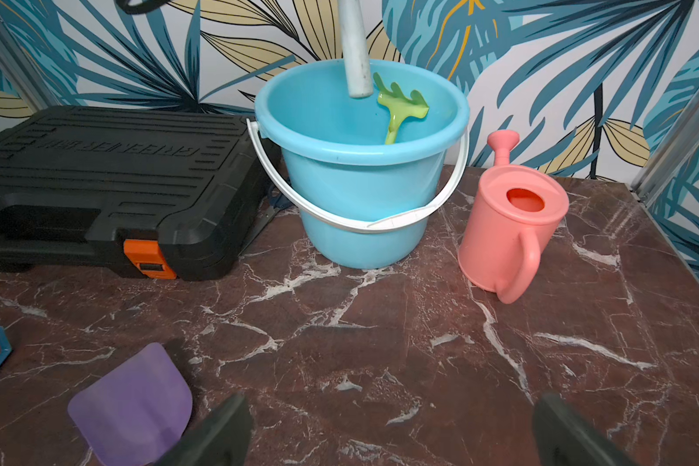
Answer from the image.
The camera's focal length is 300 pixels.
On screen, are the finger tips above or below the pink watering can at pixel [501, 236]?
below

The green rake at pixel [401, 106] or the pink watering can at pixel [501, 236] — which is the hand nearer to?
the pink watering can

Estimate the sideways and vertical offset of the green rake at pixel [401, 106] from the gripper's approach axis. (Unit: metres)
right: 0.010 m / up: 0.062 m

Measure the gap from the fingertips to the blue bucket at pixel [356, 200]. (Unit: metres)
0.213 m

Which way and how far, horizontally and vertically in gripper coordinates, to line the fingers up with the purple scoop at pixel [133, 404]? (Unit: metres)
left: 0.231 m / down: 0.152 m

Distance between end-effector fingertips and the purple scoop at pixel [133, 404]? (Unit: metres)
0.298 m

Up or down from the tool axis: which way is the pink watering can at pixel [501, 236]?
down

